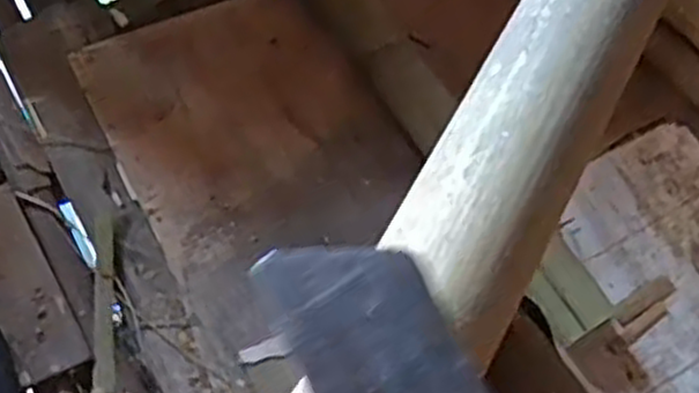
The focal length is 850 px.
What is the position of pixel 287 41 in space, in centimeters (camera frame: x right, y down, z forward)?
(-8.6, -21.3, 116.7)

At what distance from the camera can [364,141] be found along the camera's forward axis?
3.644 ft

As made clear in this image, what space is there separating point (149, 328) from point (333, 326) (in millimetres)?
693

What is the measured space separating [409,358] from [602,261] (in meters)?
0.796

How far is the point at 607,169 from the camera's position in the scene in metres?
1.147

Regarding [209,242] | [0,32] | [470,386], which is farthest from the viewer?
[0,32]

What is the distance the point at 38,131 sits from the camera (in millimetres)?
1112

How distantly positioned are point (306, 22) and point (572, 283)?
512 mm

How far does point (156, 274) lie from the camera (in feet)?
3.359

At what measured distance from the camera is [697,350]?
3.433 ft

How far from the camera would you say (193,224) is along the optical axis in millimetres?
1052

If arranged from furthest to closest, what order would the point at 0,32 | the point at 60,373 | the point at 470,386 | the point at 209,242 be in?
the point at 0,32
the point at 209,242
the point at 60,373
the point at 470,386

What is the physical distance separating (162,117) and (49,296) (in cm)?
28.0

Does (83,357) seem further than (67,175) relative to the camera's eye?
No

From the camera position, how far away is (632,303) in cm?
107.1

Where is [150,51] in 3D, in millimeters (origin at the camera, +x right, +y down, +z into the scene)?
(-272, -199, 1161)

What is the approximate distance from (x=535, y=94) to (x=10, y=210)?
80.4cm

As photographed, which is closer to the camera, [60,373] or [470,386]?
[470,386]

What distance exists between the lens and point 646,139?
1173 mm

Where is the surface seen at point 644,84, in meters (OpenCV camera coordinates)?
(0.416, -0.158, 1.217)

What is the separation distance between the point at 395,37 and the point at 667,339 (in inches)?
20.20

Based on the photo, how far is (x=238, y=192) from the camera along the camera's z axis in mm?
1084
